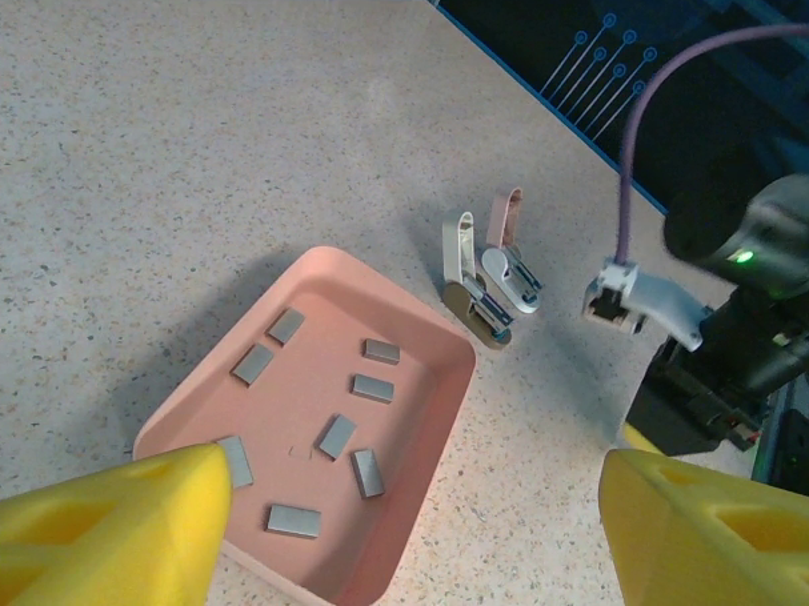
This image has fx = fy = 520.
Work out how much the end effector should move sideways and vertically to point at the pink tray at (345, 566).
left by 34 millimeters; down by 176 millimeters
what's the forward distance to the pink tray from the fingertips along the gripper's pointing direction
102 millimeters
